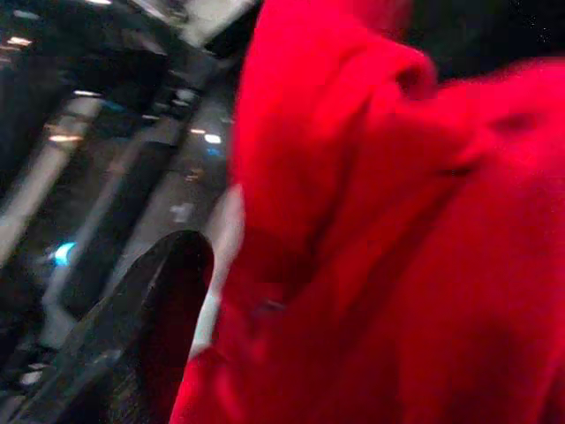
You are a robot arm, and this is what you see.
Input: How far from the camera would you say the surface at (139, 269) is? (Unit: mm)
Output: I'd say 77 mm.
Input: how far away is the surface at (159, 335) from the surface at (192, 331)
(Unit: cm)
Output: About 1.2 cm.
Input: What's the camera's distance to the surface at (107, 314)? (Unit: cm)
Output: It's about 6.3 cm away.
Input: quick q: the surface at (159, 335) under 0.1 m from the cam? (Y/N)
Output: Y
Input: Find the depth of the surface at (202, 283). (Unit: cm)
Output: The camera is 8.8 cm from the surface at (202, 283).
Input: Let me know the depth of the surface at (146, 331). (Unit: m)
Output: That's 0.064 m.
